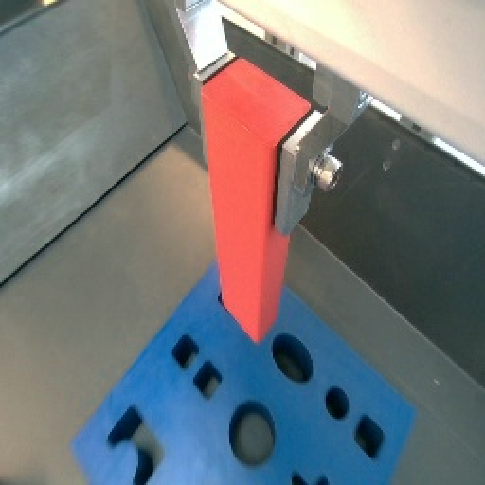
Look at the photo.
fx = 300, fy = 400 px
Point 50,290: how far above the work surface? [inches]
0.0 inches
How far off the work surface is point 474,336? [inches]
1.5 inches
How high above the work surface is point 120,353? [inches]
0.0 inches
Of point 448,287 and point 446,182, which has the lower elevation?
point 448,287
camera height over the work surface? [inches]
13.5 inches
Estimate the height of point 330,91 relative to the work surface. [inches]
11.0 inches
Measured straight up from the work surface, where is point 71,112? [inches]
2.8 inches
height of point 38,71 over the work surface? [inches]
4.3 inches
